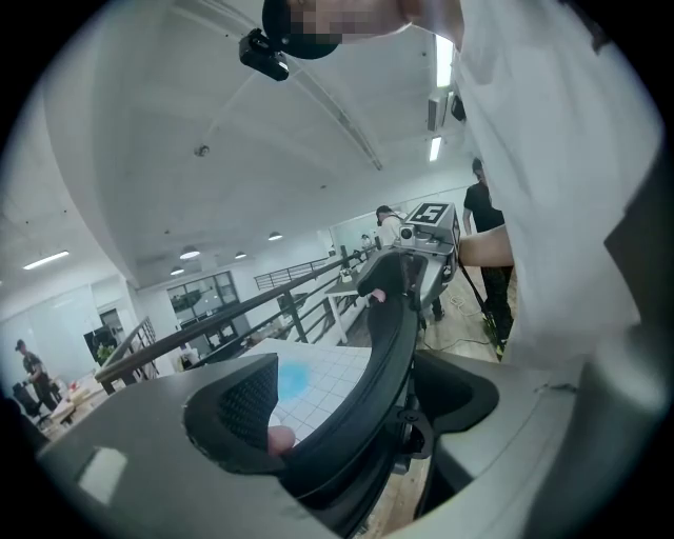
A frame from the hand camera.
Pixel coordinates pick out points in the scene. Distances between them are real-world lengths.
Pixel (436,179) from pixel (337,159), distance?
Just about 289.2 cm.
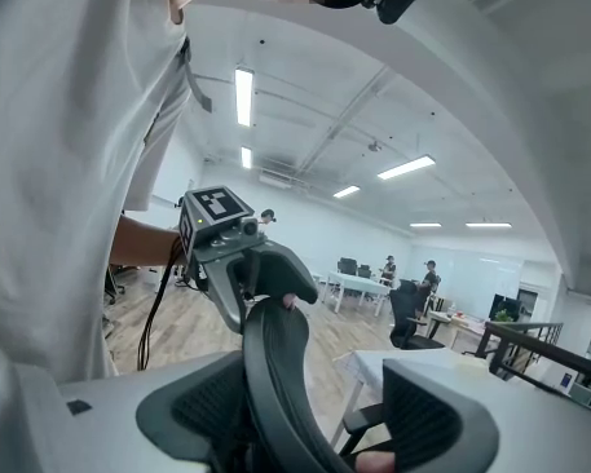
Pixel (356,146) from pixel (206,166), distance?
Just about 395.4 cm.
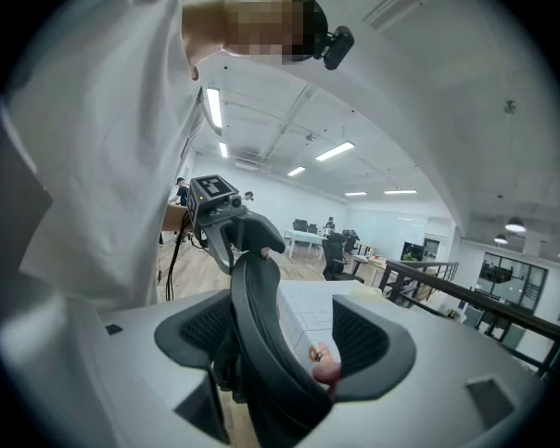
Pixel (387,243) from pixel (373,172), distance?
Just about 258.7 cm.
